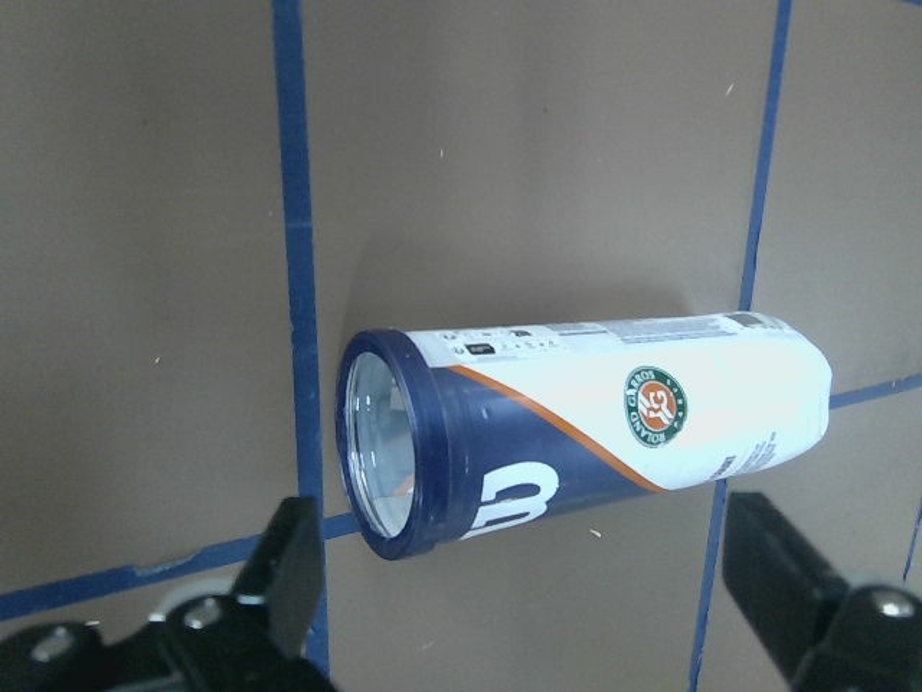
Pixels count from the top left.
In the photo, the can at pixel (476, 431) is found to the left of the gripper.
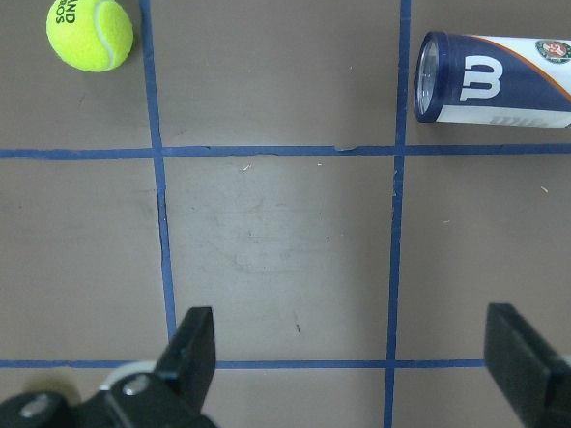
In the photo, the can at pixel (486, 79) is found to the right of the gripper.
